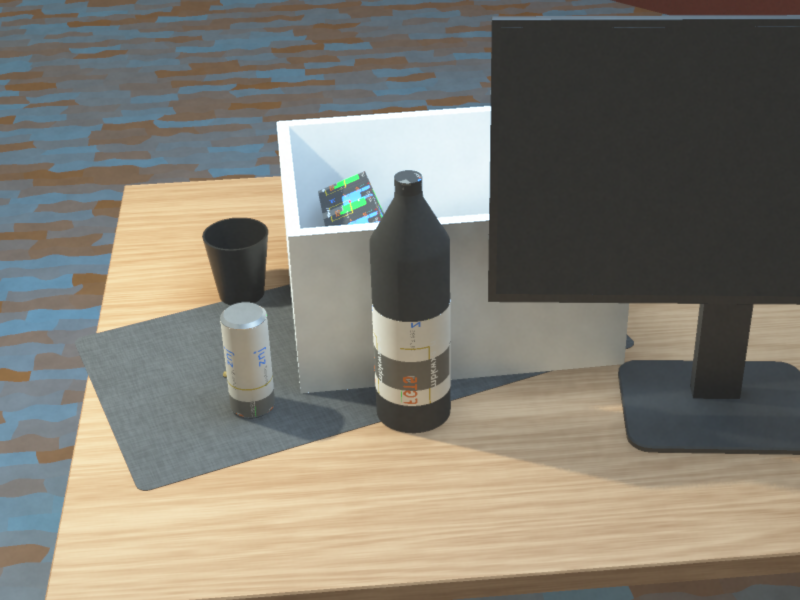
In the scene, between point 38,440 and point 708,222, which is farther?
point 38,440

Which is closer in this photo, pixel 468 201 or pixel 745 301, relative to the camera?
pixel 745 301

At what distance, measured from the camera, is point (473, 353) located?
5.262ft

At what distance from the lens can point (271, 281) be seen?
71.79 inches

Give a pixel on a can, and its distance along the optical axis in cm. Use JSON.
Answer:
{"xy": [248, 359], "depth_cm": 151.6}

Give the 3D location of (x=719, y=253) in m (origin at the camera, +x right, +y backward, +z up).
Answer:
(0.347, -1.443, 0.051)

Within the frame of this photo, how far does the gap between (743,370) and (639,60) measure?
416 millimetres

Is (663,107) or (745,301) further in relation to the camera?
(745,301)

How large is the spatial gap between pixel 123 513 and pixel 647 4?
3820mm

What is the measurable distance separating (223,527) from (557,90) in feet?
1.890

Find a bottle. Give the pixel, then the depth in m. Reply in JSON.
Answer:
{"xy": [411, 311], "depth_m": 1.444}

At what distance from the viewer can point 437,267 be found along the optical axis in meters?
1.426

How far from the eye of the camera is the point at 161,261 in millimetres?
1875

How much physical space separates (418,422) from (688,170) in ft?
1.370

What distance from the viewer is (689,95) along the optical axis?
1344 mm

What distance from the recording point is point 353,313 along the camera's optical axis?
1.552 m

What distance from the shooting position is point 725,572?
53.72 inches

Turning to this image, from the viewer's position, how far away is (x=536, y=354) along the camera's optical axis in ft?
5.302

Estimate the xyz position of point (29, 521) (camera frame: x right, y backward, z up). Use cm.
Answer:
(-72.8, -260.7, -43.5)
